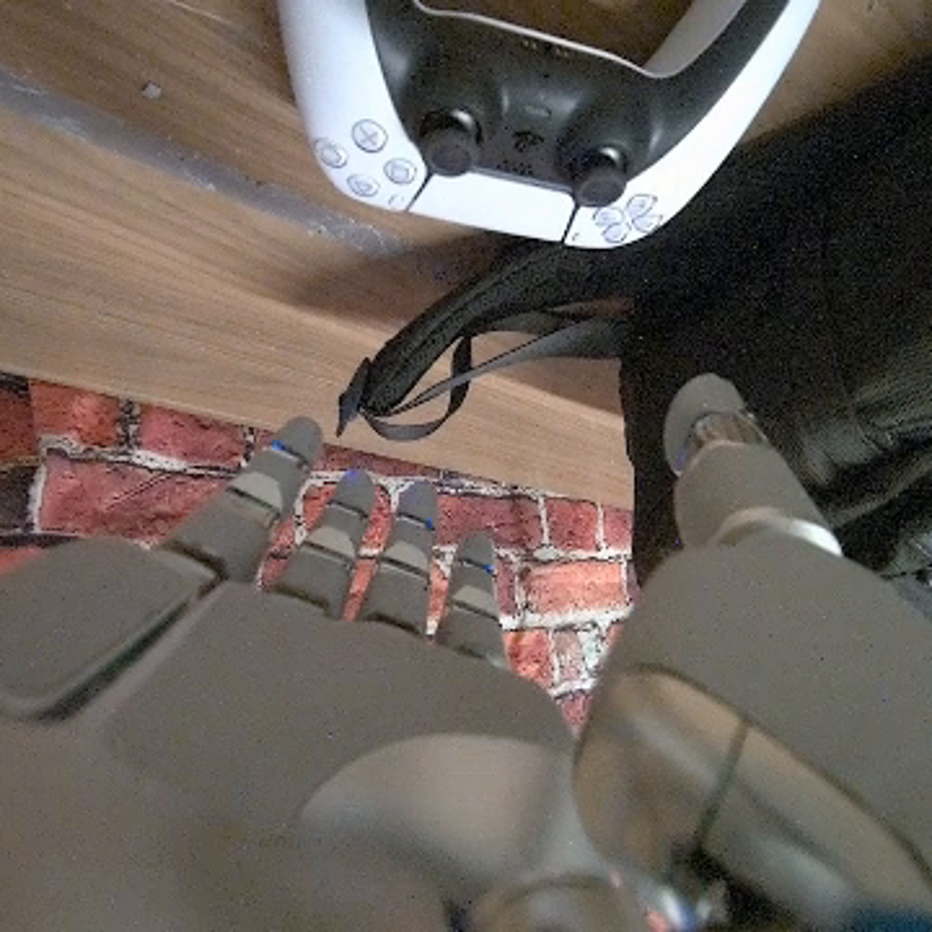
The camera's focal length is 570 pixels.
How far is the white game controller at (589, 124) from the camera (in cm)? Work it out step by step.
Real span ≈ 14.1 cm
Opposite edges: (306, 124), (746, 124)
Span in the image = 746 − 306 = 440 px
Depth = focal length × real span ÷ span in the image = 570 × 14.1 ÷ 440 = 18.3 cm
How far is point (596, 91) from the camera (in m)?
0.175
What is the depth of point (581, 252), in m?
0.277
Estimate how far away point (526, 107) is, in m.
0.174
